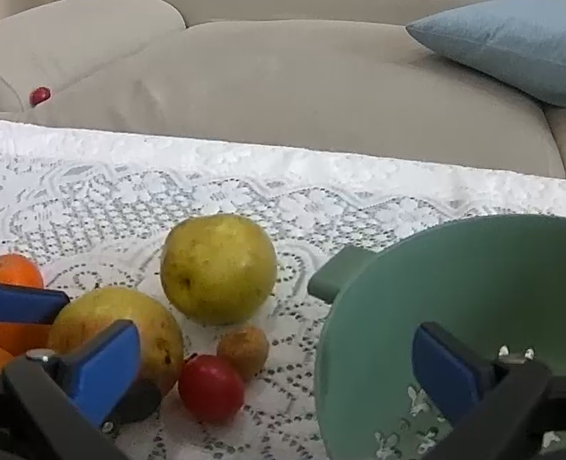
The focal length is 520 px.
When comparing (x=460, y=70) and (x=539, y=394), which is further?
(x=460, y=70)

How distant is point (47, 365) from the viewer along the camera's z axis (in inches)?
3.89

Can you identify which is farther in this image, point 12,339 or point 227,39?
point 227,39

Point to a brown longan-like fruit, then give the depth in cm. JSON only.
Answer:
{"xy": [243, 350], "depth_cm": 25.7}

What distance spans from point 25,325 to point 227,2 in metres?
1.098

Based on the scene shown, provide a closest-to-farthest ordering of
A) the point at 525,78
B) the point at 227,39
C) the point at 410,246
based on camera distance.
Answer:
1. the point at 410,246
2. the point at 525,78
3. the point at 227,39

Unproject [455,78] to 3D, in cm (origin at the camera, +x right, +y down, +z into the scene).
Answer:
(23.7, -20.5, 67.6)

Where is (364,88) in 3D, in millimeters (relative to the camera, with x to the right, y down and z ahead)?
(102, -177, 643)

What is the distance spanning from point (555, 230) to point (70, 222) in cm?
35.1

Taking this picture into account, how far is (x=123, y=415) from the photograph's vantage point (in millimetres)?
198

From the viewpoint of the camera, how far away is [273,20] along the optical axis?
1.147 meters

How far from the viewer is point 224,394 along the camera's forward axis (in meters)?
0.234

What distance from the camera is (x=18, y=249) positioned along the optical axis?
37.5 cm

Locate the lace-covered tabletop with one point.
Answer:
(144, 180)

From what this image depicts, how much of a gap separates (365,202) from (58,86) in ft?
2.031

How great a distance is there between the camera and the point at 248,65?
73.7 cm

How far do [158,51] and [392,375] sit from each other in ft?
2.554

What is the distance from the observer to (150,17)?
109.6cm

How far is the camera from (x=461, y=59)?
2.241 ft
